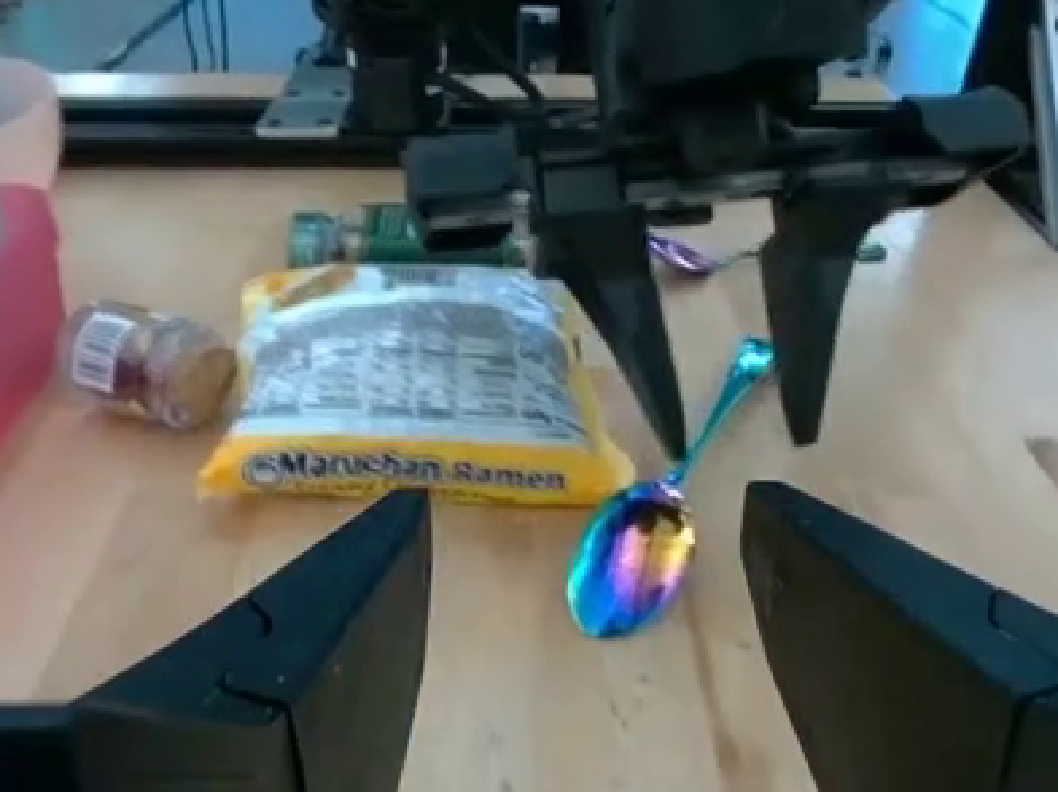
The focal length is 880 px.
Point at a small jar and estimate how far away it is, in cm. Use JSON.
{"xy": [149, 365], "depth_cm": 31.5}
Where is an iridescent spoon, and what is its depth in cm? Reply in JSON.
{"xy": [655, 526], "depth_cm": 26.6}
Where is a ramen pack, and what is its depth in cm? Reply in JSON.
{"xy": [407, 386], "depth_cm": 29.3}
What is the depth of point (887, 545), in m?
0.085
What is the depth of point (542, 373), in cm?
30.7
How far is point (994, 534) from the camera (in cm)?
29.0
